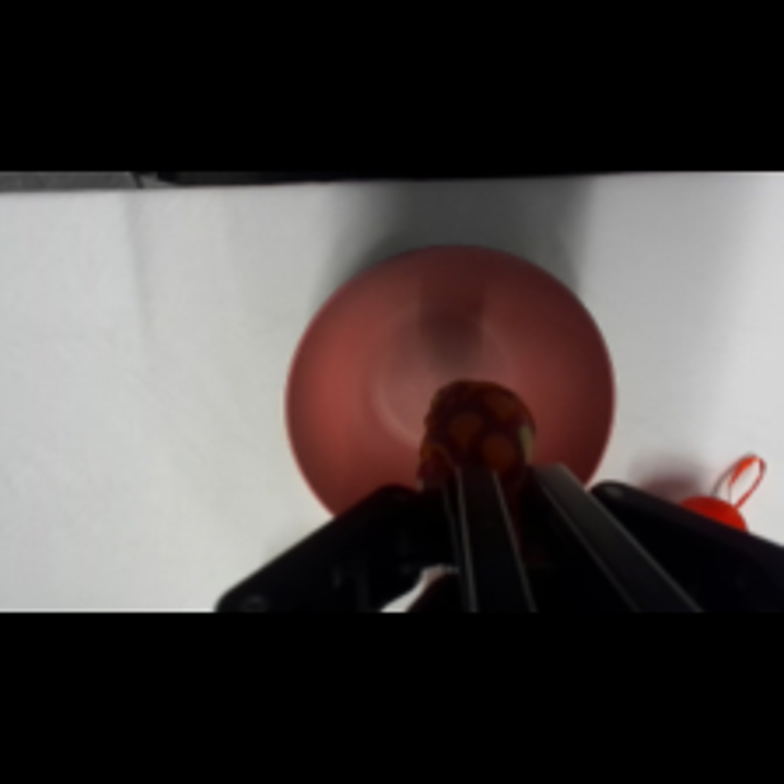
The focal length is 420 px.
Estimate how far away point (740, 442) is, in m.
0.286
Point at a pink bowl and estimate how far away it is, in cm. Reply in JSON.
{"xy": [365, 376], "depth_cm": 27.8}
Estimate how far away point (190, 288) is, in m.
0.270
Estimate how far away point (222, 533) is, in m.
0.317
